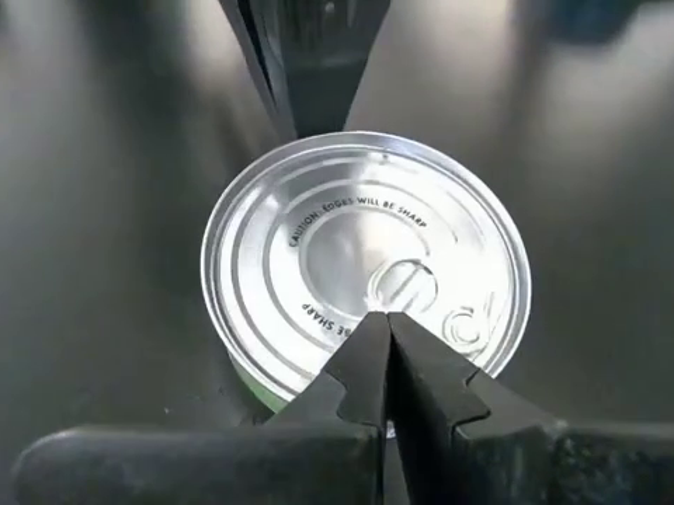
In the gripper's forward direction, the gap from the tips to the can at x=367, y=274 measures 0.3 in.
